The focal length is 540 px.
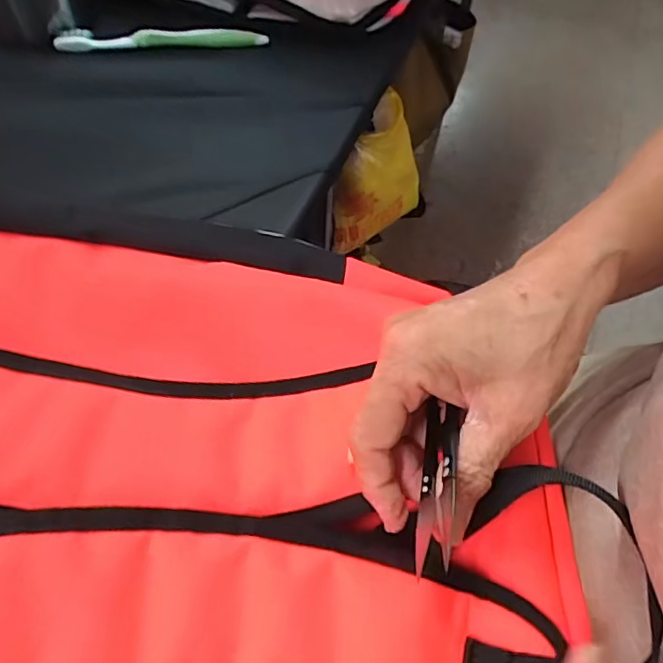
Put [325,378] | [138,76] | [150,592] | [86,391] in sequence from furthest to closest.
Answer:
[138,76], [325,378], [86,391], [150,592]

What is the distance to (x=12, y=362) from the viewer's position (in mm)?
263

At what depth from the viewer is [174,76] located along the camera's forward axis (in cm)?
46.4

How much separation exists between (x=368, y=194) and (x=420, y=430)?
21.64 inches

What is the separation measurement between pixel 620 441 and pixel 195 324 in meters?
0.240

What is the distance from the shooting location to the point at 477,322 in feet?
0.709

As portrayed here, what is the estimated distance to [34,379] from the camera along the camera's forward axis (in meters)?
0.260

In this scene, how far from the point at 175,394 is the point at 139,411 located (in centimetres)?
1.9

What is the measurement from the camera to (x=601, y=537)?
245mm

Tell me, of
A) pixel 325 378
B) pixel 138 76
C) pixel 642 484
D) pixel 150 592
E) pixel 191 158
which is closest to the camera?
pixel 642 484

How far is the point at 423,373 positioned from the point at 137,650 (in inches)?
5.77

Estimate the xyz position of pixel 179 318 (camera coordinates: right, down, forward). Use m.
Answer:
(-0.088, -0.008, 0.312)

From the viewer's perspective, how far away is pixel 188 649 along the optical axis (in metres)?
0.199

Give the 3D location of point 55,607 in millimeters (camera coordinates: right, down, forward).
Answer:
(-98, 98, 190)

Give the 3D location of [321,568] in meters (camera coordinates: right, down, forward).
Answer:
(-0.004, 0.101, 0.228)

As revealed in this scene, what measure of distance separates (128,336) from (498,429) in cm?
21.2

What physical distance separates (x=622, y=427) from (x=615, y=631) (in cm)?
9.8

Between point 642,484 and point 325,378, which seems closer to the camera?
point 642,484

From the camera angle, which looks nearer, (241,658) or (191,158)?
(241,658)

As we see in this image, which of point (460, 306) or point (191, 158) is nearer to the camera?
point (460, 306)

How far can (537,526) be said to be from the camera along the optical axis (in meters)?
0.256

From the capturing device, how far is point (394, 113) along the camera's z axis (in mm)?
705

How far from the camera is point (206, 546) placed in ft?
0.719
